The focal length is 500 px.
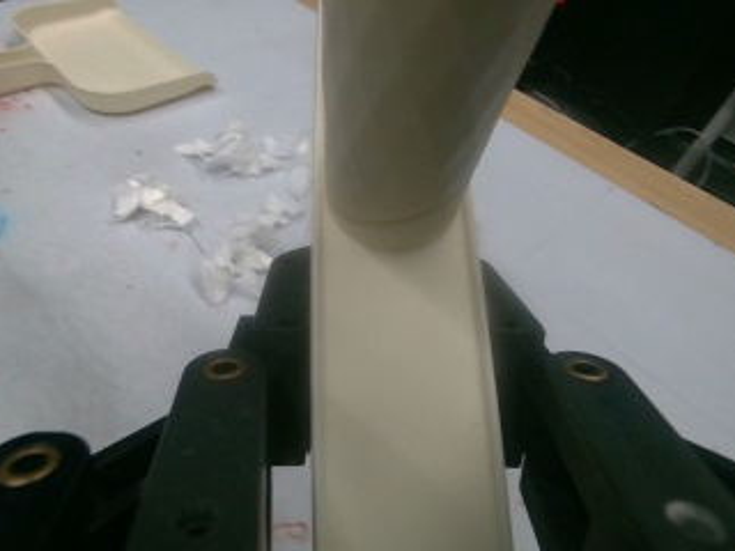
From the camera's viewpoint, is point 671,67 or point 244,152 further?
point 671,67

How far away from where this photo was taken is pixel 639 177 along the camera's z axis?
44.2 centimetres

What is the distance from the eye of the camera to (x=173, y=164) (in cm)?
33.1

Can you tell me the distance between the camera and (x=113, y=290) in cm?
25.6

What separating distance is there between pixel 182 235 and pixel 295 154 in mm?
109

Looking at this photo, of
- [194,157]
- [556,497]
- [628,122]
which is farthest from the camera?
[628,122]

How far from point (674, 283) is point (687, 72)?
145.2 centimetres

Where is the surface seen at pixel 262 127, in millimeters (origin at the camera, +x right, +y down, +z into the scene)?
(-80, -113, 376)

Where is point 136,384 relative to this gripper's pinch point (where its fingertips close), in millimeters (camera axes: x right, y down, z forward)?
(-108, 44, 111)

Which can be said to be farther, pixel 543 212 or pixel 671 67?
pixel 671 67

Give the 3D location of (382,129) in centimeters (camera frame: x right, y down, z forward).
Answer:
(0.2, -2.1, 7.1)

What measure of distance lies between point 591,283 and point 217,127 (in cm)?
28.1

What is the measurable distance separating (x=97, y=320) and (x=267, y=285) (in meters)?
0.191

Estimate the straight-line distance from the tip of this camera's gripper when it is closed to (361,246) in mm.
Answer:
26

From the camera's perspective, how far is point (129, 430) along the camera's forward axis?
0.685ft

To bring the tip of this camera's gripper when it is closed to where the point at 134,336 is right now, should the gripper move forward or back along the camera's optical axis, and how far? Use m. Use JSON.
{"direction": "forward", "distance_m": 0.127}

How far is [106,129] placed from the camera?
0.345 m

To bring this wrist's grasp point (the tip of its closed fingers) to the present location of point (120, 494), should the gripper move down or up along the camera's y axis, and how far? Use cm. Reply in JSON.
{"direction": "down", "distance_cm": 2.2}

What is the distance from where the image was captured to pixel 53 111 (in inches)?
13.78

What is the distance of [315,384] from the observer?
0.076 m

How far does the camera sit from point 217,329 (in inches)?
9.85

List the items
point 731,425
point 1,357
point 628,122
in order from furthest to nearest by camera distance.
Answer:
point 628,122
point 731,425
point 1,357

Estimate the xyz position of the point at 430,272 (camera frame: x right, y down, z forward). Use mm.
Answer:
(11, -1, 87)

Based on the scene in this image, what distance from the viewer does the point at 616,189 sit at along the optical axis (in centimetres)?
39.3

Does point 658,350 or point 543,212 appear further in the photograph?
point 543,212

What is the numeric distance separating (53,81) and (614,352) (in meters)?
0.434

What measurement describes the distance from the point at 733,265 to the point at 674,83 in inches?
56.21
